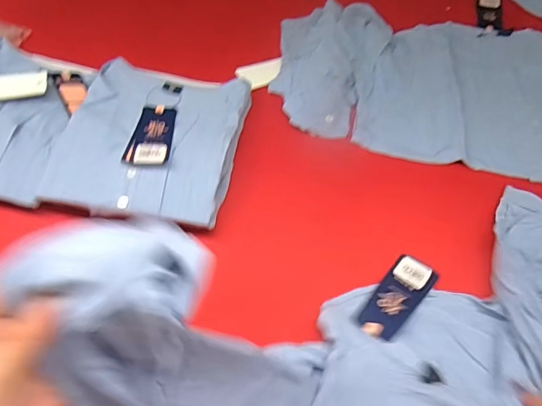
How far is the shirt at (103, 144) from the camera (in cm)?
59.3
